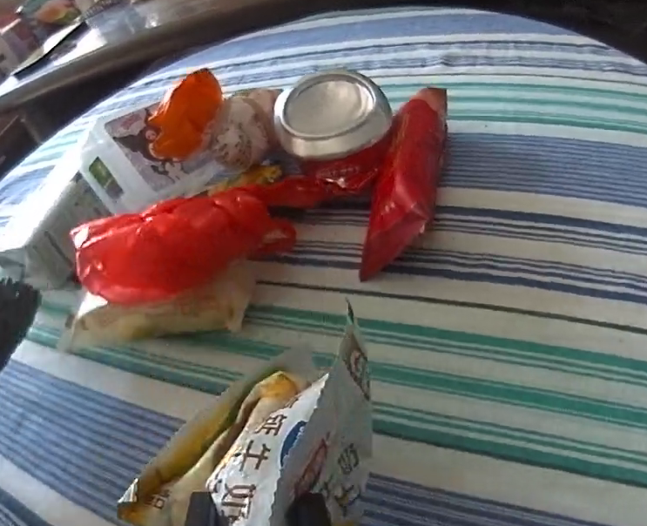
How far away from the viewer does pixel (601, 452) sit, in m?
0.154 m from the camera.
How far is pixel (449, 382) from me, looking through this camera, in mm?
About 190 mm from the camera.
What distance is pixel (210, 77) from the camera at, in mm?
Roughly 264 mm from the viewpoint.
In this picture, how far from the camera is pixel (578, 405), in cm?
Depth: 16.8 cm.
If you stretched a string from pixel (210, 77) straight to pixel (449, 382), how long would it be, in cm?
The distance is about 18.8 cm.
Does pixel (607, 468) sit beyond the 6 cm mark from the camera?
Yes
